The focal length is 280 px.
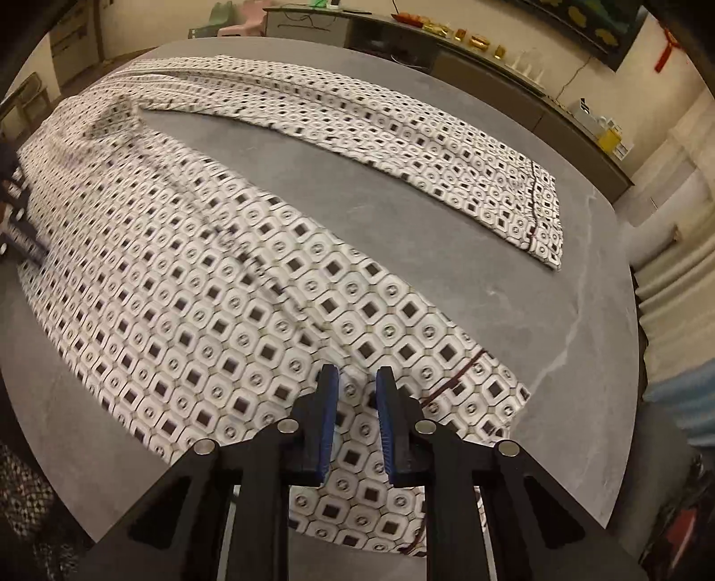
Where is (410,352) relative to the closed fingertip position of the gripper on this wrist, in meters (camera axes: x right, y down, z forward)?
(0.026, -0.012, 0.003)

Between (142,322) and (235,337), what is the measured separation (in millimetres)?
57

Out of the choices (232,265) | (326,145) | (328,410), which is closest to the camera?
(328,410)

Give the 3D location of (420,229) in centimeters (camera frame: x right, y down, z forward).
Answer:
(4.1, -4.7, 17.0)

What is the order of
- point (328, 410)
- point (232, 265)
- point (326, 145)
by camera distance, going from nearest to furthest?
point (328, 410)
point (232, 265)
point (326, 145)

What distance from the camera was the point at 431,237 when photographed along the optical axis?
17.0 cm

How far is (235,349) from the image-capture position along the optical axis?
0.398ft

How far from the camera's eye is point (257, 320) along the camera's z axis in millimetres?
127

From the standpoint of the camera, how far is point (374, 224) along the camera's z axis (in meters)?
0.166

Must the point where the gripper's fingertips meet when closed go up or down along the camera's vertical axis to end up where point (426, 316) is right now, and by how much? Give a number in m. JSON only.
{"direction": "up", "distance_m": 0.029}

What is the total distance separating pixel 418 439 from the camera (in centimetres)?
7.5

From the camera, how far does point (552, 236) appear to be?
7.67 inches

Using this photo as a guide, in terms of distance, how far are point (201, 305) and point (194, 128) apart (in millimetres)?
176

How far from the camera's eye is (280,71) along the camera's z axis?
208 millimetres

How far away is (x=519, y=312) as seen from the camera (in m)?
0.163

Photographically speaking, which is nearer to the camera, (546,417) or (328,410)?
(328,410)

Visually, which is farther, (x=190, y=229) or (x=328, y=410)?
(x=190, y=229)

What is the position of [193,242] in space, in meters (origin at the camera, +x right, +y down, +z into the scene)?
(-0.094, -0.034, 0.135)

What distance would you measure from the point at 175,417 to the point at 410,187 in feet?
0.667

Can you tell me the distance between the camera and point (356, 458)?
11.3 centimetres

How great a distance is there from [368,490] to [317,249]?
124 millimetres

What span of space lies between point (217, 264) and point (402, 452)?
125 mm

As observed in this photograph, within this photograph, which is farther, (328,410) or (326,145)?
(326,145)

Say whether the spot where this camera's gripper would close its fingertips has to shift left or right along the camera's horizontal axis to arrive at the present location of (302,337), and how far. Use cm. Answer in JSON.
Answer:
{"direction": "left", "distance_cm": 2.7}

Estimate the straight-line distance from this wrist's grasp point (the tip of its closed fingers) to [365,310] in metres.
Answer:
0.033

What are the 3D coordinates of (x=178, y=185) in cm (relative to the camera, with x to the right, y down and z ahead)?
(-12.2, -8.0, 14.8)

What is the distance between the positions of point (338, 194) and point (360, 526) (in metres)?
0.192
